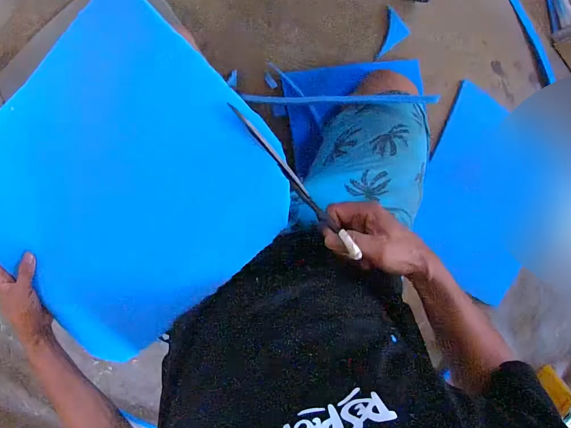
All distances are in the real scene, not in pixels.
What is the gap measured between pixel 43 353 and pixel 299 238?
0.358 metres

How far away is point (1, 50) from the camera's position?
55.7 cm

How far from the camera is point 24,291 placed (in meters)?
0.353

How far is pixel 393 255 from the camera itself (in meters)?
0.346

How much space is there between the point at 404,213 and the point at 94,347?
474 millimetres

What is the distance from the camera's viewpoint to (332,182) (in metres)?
0.461

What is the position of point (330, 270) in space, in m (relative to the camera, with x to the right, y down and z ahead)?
(0.053, 0.064, 0.393)

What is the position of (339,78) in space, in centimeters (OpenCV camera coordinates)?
(11.0, -25.8, 63.0)

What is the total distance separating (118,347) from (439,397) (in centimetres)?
42.4

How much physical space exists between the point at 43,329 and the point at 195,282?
0.731 feet

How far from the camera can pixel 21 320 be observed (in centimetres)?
34.3

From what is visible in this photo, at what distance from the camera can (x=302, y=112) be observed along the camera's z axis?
64.3cm

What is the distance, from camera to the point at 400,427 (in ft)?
1.199

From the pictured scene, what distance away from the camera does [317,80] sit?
0.631 meters

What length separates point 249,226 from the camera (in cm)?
37.4

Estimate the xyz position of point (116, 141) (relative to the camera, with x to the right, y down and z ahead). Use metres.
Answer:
(-0.193, -0.084, 0.361)

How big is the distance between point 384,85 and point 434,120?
162mm
